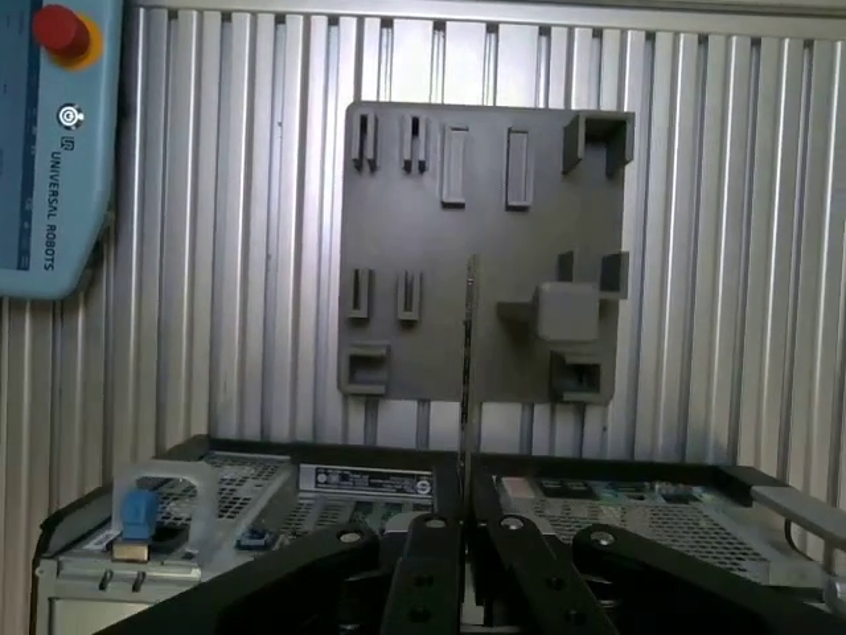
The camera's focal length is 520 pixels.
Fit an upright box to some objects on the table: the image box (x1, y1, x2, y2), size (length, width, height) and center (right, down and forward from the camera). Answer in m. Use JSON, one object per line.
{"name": "gray plastic fixture board", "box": [338, 103, 633, 403], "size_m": [0.215, 0.203, 0.144], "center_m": [0.045, -0.046, 0.319]}

